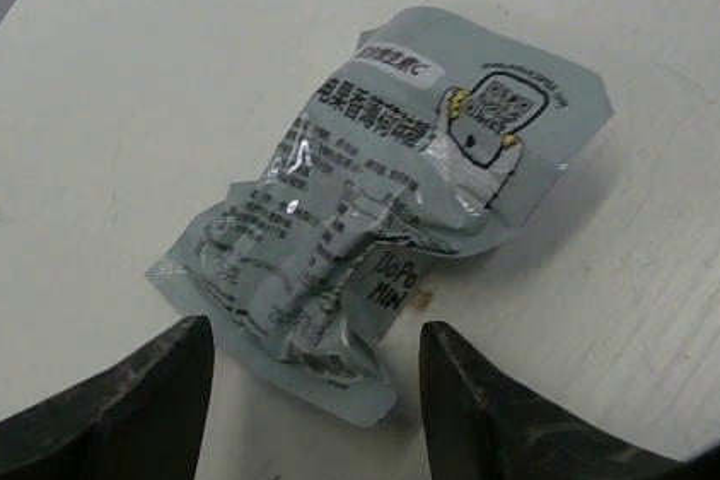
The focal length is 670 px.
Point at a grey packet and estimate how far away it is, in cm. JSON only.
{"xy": [376, 212], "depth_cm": 13.6}
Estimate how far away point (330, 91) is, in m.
0.150
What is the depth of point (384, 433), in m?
0.152
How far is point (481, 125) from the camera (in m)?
0.133
